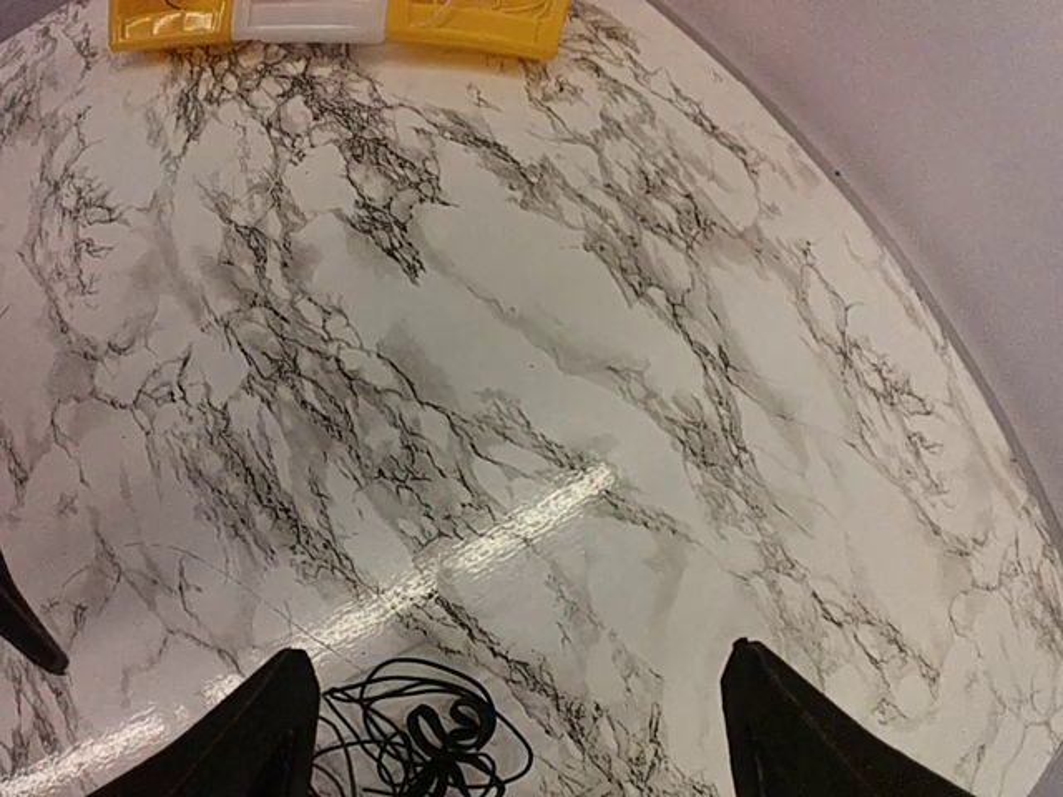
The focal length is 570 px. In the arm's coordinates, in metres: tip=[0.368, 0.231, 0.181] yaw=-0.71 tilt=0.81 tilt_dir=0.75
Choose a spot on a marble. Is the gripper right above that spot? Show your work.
Marble: pixel (504, 369)
Where the gripper would land: (477, 630)
Gap right in the picture ≈ 0.013 m
Gap up in the picture ≈ 0.131 m
Picture right, in the arm's axes = (cos(yaw), sin(yaw)) = (cos(-0.71), sin(-0.71)) = (0.758, -0.652)
Picture up, in the arm's axes = (-sin(yaw), cos(yaw)) = (0.652, 0.758)
Move = gap right × picture right + gap up × picture up = 0.013 × (0.758, -0.652) + 0.131 × (0.652, 0.758) = (0.095, 0.091) m
Target = tip + move = (0.368, 0.231) + (0.095, 0.091) = (0.463, 0.322) m
Distance to move = √(0.095² + 0.091²) = 0.132 m
Lined up (within 0.02 m)? 0.132 ≥ 0.02, so no
